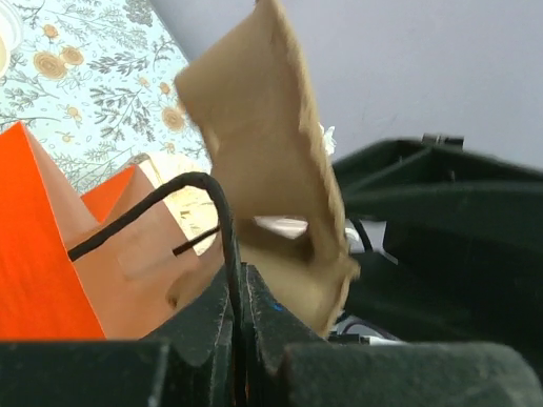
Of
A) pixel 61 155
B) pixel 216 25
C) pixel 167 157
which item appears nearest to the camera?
pixel 167 157

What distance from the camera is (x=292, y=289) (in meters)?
0.156

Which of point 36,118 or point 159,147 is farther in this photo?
point 159,147

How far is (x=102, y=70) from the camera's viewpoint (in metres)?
0.565

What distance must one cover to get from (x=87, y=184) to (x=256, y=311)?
448 millimetres

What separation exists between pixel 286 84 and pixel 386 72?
533 millimetres

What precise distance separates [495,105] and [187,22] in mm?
502

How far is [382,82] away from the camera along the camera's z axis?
0.627 m

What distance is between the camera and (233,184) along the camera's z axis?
0.159 meters

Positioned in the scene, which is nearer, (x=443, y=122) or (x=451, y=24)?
(x=451, y=24)

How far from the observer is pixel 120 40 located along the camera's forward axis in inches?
24.04

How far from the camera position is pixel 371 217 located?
15.5 cm

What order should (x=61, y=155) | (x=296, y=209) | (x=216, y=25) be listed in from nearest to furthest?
(x=296, y=209) < (x=61, y=155) < (x=216, y=25)

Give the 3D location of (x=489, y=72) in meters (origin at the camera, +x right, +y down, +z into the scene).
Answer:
(0.286, -0.172, 0.564)

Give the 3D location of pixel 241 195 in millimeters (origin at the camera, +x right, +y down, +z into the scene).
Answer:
(-12, -3, 158)

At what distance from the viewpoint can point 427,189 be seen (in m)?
0.148

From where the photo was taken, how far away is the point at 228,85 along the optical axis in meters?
0.148

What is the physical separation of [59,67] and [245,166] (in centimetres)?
47.5

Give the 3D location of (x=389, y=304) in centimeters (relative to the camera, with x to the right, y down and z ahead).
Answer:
(4.6, 4.0, 16.3)

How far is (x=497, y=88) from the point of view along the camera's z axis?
1.865 feet

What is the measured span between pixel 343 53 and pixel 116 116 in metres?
0.344

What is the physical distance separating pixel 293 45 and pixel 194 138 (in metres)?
0.533

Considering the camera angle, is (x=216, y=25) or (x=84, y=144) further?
(x=216, y=25)
